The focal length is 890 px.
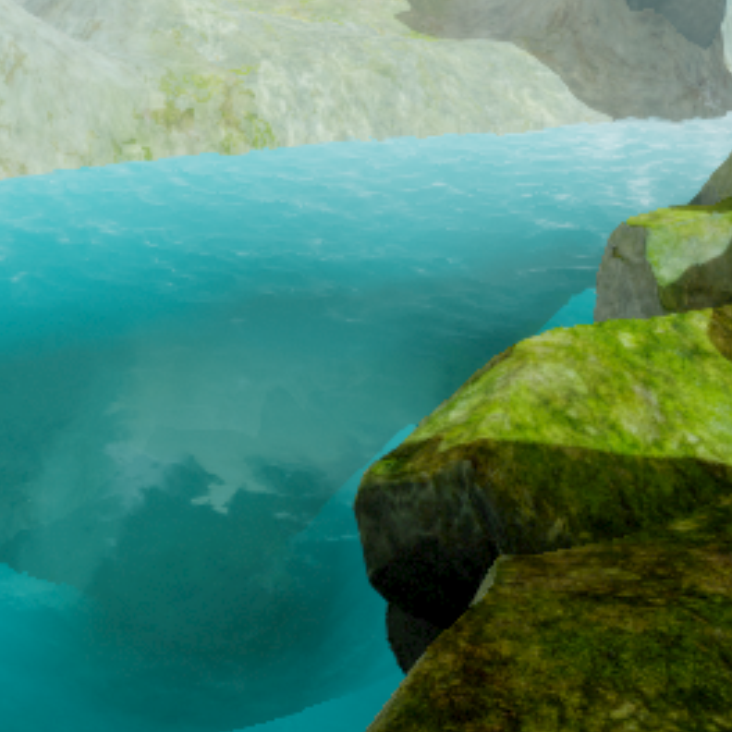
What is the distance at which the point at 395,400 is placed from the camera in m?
34.6

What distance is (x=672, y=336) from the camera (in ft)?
33.8

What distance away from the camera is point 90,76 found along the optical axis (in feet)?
110

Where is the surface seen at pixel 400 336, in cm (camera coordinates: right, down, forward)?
(115, -133, 3529)

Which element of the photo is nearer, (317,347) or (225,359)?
(225,359)

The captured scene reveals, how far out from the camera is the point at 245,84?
37.5 metres

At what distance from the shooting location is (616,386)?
9296 mm

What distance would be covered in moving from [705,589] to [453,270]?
1205 inches

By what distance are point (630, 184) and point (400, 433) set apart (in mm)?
26881

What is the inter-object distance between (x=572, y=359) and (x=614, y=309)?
6.27 metres

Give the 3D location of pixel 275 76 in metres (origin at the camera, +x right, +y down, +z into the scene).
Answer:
(-3.96, -13.01, 38.31)

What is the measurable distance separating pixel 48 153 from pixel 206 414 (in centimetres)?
1221

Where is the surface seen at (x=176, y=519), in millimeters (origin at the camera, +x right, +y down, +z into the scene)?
(-5262, 4023, 24927)

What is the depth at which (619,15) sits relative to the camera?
49.2m

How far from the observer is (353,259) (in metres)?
35.0

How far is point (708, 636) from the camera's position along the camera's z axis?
5.62 metres

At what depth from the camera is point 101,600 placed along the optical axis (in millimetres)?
18717

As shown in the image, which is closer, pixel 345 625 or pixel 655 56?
pixel 345 625

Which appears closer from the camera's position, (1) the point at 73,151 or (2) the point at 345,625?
(2) the point at 345,625

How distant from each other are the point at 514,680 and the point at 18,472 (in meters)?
22.9

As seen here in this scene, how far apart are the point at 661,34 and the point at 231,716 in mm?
44641

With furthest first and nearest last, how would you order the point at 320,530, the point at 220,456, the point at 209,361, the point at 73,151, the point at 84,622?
1. the point at 73,151
2. the point at 209,361
3. the point at 220,456
4. the point at 320,530
5. the point at 84,622

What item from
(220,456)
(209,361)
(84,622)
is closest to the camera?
(84,622)
